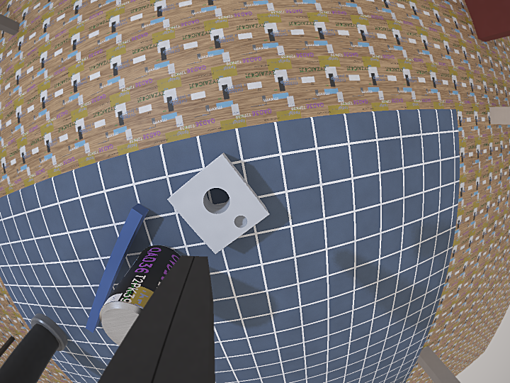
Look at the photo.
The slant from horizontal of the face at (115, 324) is 0 degrees.
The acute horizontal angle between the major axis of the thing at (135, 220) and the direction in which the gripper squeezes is 56 degrees.
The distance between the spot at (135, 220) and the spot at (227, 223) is 11 cm.
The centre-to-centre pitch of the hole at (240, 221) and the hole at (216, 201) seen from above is 3 cm.
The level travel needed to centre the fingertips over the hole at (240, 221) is 3 cm.
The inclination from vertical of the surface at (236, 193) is 90 degrees.
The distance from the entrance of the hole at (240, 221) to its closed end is 1 cm.
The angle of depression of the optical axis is 77 degrees.
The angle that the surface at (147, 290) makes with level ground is 90 degrees.
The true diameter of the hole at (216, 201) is 3 cm.
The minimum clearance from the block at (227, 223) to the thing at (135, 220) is 4 cm.
